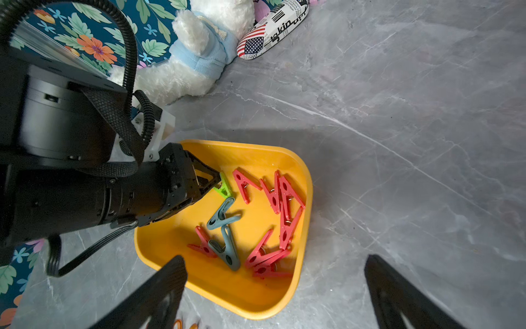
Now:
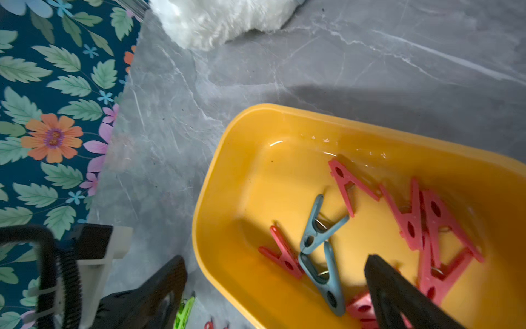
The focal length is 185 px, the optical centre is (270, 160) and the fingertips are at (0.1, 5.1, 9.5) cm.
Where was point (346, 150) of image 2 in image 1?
[242, 163]
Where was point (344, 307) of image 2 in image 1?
[239, 263]
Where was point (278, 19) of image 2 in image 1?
[201, 89]
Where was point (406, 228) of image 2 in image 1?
[272, 201]
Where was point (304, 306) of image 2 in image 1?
[220, 271]
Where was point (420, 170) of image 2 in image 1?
[279, 167]
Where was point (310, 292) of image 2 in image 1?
[221, 262]
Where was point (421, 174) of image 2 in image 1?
[279, 169]
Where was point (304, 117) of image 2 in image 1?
[216, 145]
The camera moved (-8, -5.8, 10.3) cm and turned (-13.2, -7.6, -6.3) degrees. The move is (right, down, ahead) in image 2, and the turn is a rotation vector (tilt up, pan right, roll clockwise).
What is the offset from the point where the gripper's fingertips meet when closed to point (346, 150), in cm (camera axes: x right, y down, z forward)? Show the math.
Match in image 1: (242, 163)
Lens distortion: small
Corrected for the turn = (242, 163) rotated by (13.2, 7.6, 6.3) degrees = (269, 118)
Parallax in x = 269 - 346 = -77 px
Pixels from centre = 269 - 270 = -1 px
Depth = (focal length · move right - pixels from centre · move ahead) / parallax = (185 · (-8) - (-1) · 10.3) / (-77) = (-1480 - (-10.3)) / (-77) = -1469.7 / (-77) = 19.1 cm
Right of the camera = (x - centre x) · depth / focal length = (346 - 270) · 19.1 / 185 = 7.8 cm
Down from the camera = (y - centre y) · depth / focal length = (150 - 160) · 19.1 / 185 = -1.0 cm
Offset = (right, down, depth) - fingertips = (7.8, -1.0, 19.1) - (0.1, 5.1, 9.5) = (7.7, -6.1, 9.6) cm
Between the fingers? no
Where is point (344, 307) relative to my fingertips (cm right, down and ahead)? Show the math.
Match in image 1: (239, 263)
Lens distortion: small
Corrected for the turn = (239, 263) rotated by (13.2, 7.6, 6.3) degrees = (258, 209)
Parallax in y = 209 - 307 = -98 px
Pixels from centre = 209 - 160 = 49 px
Depth = (focal length · move down - pixels from centre · move ahead) / parallax = (185 · (-5.8) - 49 · 10.3) / (-98) = (-1073 - 504.7) / (-98) = -1577.7 / (-98) = 16.1 cm
Right of the camera ≈ 6.4 cm
Down from the camera ≈ 12.0 cm
Offset = (right, down, depth) - fingertips = (6.4, 12.0, 16.1) - (0.1, 5.1, 9.5) = (6.3, 6.9, 6.6) cm
Between the fingers? no
